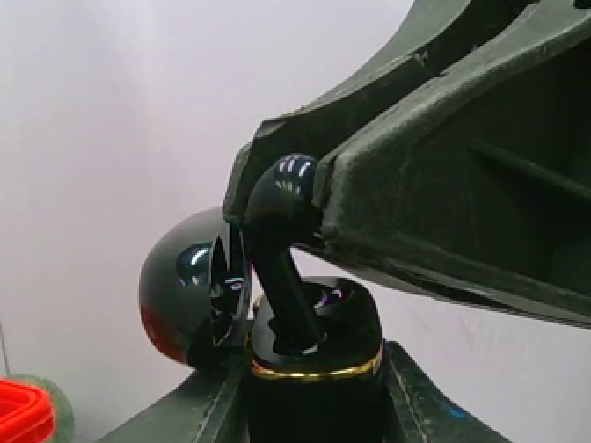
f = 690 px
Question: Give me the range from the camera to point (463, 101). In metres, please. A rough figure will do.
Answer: About 0.12 metres

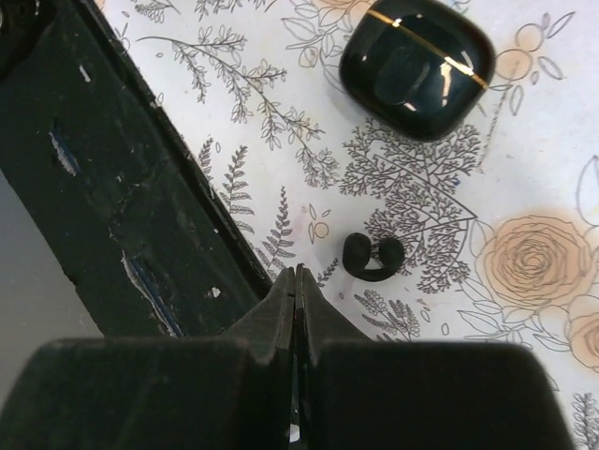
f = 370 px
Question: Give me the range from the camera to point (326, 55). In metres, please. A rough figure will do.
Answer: About 0.16 metres

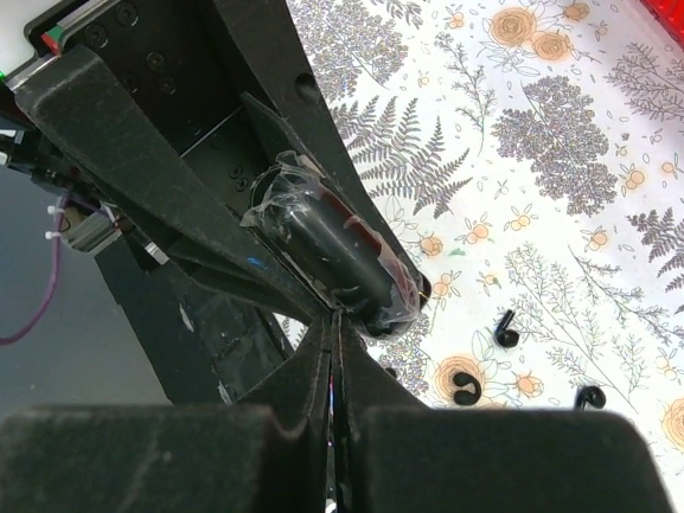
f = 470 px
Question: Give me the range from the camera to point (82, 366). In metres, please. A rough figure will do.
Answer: About 0.47 metres

